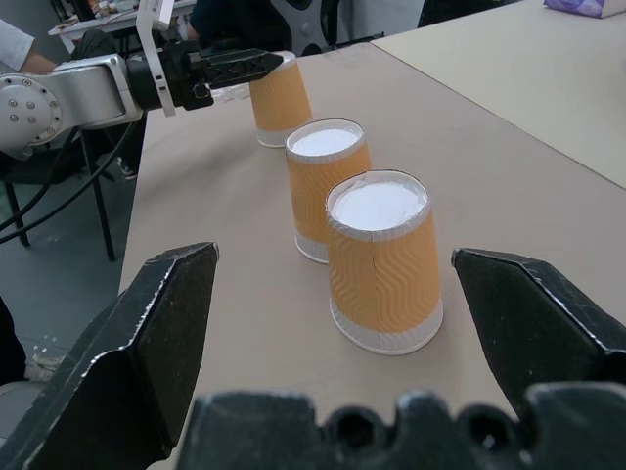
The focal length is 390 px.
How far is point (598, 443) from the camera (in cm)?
4.7
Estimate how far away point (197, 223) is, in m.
0.352
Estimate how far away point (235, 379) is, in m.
0.225
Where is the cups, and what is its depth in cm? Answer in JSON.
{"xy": [380, 264], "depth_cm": 18.7}
